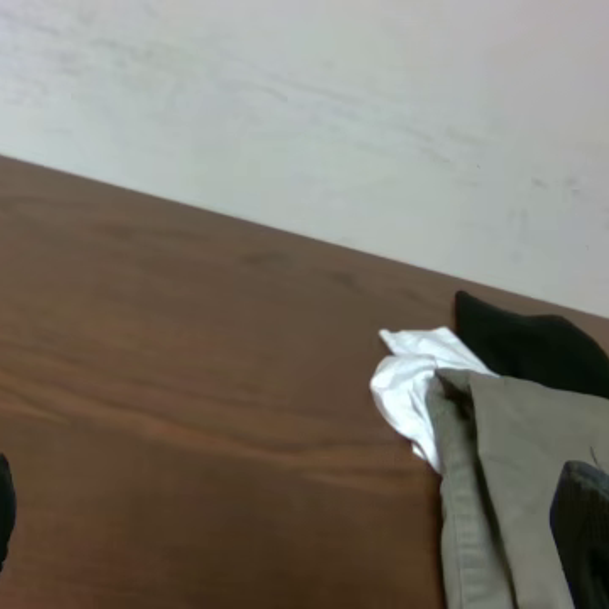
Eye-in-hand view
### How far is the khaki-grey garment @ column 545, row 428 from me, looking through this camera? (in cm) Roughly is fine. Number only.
33

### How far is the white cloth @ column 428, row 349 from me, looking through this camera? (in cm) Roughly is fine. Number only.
46

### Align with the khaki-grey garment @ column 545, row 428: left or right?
right

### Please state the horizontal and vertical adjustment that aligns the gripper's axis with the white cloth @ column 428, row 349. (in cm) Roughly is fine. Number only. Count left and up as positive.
(-12, -16)

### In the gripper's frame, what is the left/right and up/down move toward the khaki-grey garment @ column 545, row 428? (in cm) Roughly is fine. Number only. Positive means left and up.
(-16, -13)

